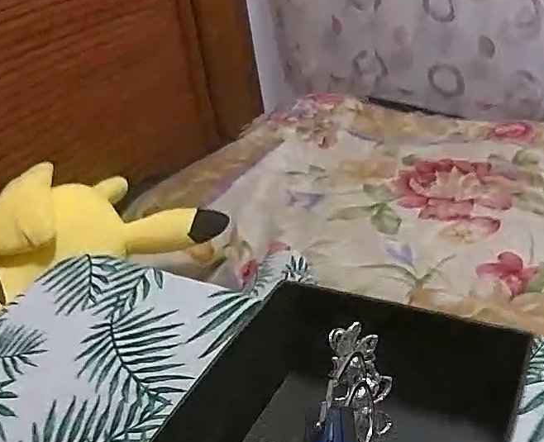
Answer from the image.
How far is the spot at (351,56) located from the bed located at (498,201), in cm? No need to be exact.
Around 136 cm, point to point.

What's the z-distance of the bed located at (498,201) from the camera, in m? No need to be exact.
Somewhere near 0.94 m.

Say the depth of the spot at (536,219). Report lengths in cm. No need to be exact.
Maybe 86 cm.

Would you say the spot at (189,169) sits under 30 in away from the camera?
no

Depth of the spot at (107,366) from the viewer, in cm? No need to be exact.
Somewhere near 32 cm.

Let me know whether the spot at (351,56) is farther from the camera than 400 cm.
no

